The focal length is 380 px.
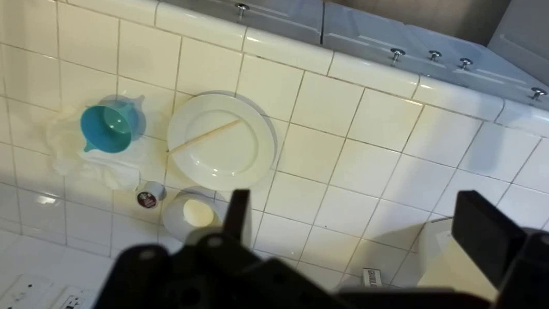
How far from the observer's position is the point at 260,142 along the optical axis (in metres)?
0.732

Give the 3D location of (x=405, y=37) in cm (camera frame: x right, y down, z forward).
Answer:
(35.8, -31.9, 103.9)

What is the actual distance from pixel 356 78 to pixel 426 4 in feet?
3.362

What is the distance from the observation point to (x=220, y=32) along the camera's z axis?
660mm

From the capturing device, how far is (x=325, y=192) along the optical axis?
78.7 cm

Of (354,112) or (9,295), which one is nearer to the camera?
(354,112)

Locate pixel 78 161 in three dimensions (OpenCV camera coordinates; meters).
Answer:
(-0.420, 0.015, 0.827)

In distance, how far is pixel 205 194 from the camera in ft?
2.702

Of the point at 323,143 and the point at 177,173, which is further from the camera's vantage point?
the point at 177,173

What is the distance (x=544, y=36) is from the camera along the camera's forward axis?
1063 mm

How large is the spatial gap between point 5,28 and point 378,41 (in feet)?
2.468

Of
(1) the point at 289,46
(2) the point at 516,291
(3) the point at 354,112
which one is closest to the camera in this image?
(2) the point at 516,291

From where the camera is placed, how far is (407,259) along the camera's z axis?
2.762 ft

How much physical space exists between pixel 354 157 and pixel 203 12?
15.12 inches

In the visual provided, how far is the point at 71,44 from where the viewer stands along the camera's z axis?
2.316ft

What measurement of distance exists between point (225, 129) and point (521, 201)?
0.597 metres

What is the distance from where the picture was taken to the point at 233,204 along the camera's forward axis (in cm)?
14.1

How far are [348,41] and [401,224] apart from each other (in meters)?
0.403

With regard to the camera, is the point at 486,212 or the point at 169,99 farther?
the point at 169,99

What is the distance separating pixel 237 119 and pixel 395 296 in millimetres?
645

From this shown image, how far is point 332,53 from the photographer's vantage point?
654mm

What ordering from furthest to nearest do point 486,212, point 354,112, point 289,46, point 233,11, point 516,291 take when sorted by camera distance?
point 233,11
point 354,112
point 289,46
point 486,212
point 516,291

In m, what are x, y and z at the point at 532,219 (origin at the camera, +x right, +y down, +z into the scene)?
(0.521, 0.132, 0.757)
